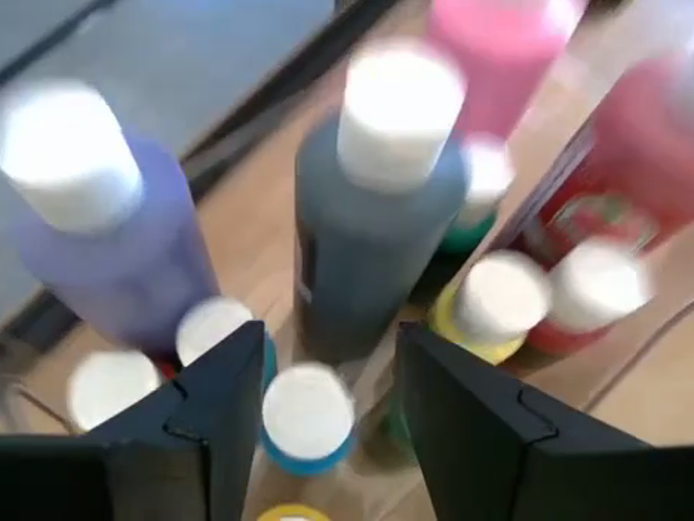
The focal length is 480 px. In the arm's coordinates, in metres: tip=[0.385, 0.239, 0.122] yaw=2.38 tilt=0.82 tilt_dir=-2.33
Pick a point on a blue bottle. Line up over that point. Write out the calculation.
Blue bottle: pixel (304, 417)
Where the gripper would land: (319, 380)
Offset right in the picture ~ -0.005 m
Offset up in the picture ~ -0.011 m
Picture right, in the arm's axes = (cos(yaw), sin(yaw)) = (cos(2.38), sin(2.38)) = (-0.724, 0.690)
Picture up, in the arm's axes = (-sin(yaw), cos(yaw)) = (-0.690, -0.724)
Move = offset right * picture right + offset up * picture up = -0.005 * (-0.724, 0.690) + (-0.011) * (-0.690, -0.724) = (0.011, 0.005) m
Target = tip + move = (0.385, 0.239) + (0.011, 0.005) = (0.396, 0.244) m
Length of the move = sqrt(0.011**2 + 0.005**2) = 0.012 m
Lined up to begin with (within 0.02 m)? 0.012 < 0.02, so yes
